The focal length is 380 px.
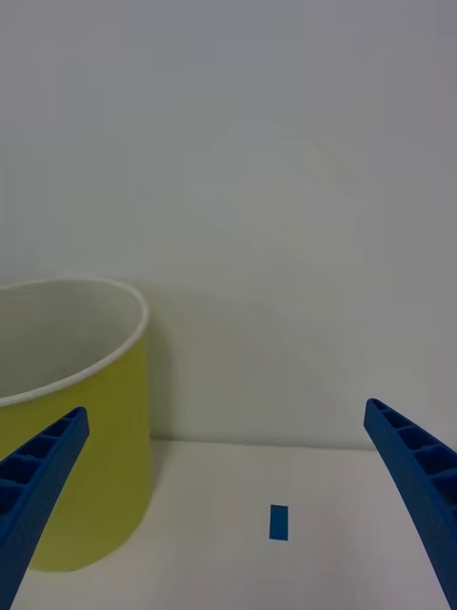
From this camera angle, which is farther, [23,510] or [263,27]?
[263,27]

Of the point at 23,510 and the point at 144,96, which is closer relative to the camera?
the point at 23,510

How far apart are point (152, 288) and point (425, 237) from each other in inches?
10.87

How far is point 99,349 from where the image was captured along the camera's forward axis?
0.433 meters

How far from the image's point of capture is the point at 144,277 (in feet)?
1.319

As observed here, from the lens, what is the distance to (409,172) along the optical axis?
328 millimetres

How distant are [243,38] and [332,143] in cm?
11.3

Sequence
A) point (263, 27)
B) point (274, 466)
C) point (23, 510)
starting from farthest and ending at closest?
1. point (274, 466)
2. point (263, 27)
3. point (23, 510)

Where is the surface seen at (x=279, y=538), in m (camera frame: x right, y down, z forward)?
(0.056, 0.235, 0.379)

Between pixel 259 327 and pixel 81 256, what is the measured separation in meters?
0.208

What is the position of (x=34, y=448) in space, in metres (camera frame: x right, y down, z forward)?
(-0.060, 0.044, 0.117)

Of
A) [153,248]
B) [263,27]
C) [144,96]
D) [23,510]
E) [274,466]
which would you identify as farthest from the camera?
[274,466]

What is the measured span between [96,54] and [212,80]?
10.4 centimetres

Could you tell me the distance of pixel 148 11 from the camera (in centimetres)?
30.6

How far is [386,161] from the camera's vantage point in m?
0.327

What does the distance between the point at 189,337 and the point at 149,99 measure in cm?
24.2

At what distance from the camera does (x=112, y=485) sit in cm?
33.3

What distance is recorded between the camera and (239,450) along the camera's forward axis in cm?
48.4

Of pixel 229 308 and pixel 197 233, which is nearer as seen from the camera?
pixel 197 233

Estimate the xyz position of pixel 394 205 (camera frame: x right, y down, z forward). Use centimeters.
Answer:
(15.6, -9.4, 34.1)

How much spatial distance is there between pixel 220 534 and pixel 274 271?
0.910ft

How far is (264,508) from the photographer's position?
41.0 centimetres

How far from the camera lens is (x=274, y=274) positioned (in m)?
0.384
